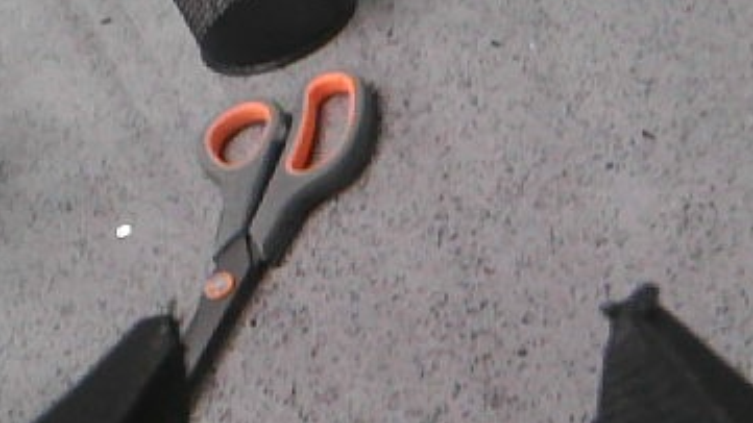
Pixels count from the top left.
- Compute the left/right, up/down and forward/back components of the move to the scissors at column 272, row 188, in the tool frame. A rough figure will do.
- Go 0.05 m left, 0.10 m down and 0.26 m forward.
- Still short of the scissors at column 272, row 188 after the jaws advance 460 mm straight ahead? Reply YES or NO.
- NO
